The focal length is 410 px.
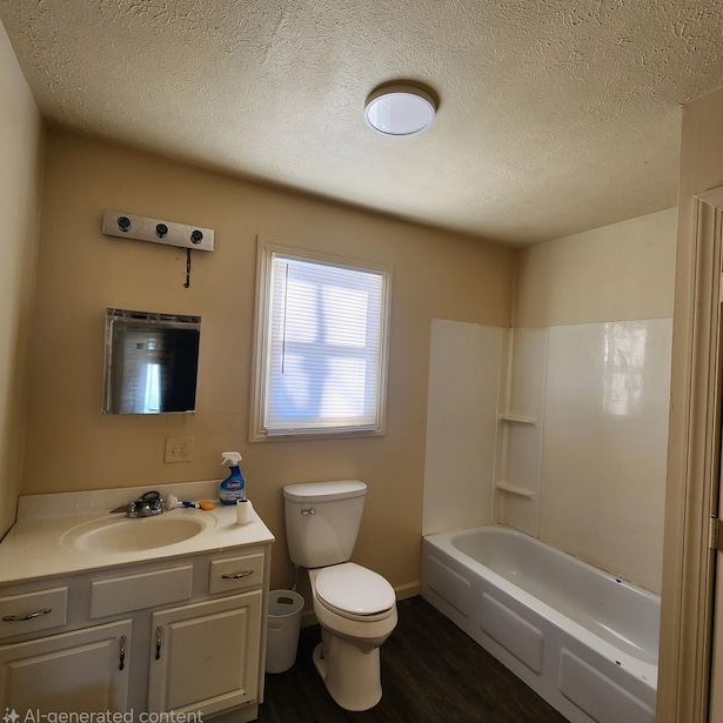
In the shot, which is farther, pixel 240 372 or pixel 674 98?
pixel 240 372

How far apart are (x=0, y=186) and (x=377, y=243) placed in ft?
5.72

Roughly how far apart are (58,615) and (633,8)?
2368mm

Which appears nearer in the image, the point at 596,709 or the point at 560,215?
the point at 596,709

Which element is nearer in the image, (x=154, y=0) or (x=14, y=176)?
(x=154, y=0)

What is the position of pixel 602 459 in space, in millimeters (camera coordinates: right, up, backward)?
(1413, -573, -2383)

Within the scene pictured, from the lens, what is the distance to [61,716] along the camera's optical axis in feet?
4.27

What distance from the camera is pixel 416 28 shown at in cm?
112

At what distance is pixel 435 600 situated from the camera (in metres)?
2.55

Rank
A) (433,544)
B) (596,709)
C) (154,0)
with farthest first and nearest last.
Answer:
(433,544) > (596,709) > (154,0)

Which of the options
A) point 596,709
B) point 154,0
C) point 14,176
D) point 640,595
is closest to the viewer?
point 154,0

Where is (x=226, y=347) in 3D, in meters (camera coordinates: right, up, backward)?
(-0.68, 0.07, -2.05)

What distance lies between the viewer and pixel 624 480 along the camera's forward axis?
2272 millimetres

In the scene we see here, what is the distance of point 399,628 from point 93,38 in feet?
9.53

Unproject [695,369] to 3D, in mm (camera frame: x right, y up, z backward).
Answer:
(1049, -26, -1280)

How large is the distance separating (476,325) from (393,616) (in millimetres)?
1890

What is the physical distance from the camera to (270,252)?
7.08ft

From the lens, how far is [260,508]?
7.03ft

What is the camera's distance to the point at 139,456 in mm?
1863

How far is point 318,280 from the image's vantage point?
2.31 metres

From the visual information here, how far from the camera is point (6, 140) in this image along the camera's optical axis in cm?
125

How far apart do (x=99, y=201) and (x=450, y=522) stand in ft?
8.92

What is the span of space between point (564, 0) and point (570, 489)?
7.93 ft
